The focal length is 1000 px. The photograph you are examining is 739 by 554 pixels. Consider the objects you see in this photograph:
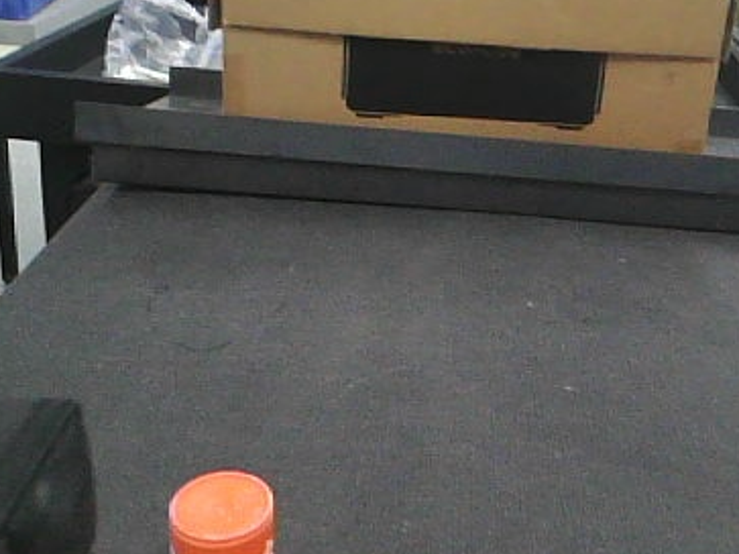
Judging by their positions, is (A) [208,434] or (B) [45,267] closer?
(A) [208,434]

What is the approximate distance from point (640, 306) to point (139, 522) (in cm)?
42.6

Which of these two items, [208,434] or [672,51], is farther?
[672,51]

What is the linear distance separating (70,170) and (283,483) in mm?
893

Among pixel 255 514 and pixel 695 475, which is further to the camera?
pixel 695 475

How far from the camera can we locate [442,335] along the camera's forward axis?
0.757m

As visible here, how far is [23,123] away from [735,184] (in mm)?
875

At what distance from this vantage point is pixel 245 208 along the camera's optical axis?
3.092 feet

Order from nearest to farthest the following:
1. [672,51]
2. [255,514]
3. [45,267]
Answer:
[255,514] < [45,267] < [672,51]

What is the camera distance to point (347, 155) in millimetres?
927

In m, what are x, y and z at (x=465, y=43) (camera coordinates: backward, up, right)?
(-0.895, 0.211, 0.086)

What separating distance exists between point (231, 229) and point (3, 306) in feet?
0.680

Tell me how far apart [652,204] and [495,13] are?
0.233m

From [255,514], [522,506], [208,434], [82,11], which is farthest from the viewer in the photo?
[82,11]

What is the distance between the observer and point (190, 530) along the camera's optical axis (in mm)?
453

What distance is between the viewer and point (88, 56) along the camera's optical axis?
1463mm

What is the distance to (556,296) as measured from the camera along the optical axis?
81.5cm

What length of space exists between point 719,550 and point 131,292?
0.465 metres

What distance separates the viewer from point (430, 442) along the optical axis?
64.3 cm

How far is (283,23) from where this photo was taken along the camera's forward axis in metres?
0.886

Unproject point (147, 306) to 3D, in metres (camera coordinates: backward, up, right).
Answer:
(-0.782, -0.021, -0.167)

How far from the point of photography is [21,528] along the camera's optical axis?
0.095 metres

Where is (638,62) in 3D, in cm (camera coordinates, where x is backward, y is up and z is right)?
(-90.2, 19.7, 24.7)
